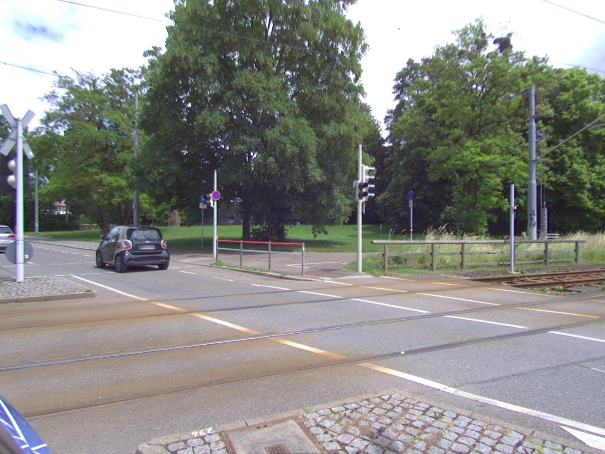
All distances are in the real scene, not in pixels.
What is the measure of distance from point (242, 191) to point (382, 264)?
16.0 meters

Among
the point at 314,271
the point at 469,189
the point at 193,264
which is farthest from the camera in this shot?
the point at 469,189

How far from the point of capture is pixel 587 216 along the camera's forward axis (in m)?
30.3

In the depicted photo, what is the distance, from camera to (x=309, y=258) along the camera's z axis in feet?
48.1

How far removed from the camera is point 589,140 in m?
33.7

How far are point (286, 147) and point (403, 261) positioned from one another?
7740mm

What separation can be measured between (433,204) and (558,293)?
88.3ft

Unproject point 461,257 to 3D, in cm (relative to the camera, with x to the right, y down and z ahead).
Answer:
(568, 104, 1340)

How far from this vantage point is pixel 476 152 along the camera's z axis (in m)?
24.1

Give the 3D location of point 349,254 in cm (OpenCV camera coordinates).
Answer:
(200, 112, 1594)

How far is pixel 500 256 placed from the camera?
15.0m

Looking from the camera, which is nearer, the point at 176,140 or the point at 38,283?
the point at 38,283

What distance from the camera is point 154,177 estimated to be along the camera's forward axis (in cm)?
2051

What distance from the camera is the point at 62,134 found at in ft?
122

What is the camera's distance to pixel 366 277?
10.0 m

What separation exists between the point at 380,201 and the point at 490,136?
22.0 m

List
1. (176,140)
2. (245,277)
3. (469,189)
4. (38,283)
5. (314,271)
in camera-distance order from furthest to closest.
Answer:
1. (469,189)
2. (176,140)
3. (314,271)
4. (245,277)
5. (38,283)

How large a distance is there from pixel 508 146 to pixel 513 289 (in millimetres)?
21958

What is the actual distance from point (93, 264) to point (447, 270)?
11376 mm

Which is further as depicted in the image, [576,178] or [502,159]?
[576,178]

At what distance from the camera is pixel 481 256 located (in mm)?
14535

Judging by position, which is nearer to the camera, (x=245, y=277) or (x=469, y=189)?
(x=245, y=277)

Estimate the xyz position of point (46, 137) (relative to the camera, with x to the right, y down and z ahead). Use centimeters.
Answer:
(-2429, -821, 3614)
